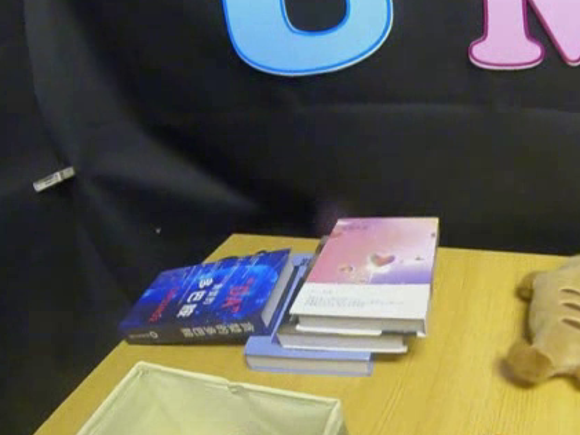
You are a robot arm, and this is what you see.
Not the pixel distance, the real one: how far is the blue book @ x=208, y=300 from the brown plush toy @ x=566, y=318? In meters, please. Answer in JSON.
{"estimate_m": 0.47}
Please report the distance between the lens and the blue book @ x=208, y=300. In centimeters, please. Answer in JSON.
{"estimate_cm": 63}
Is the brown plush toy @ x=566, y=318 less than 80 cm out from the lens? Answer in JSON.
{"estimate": true}
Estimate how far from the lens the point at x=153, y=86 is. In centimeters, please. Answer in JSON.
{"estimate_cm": 90}
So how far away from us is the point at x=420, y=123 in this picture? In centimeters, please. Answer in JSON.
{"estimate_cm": 71}
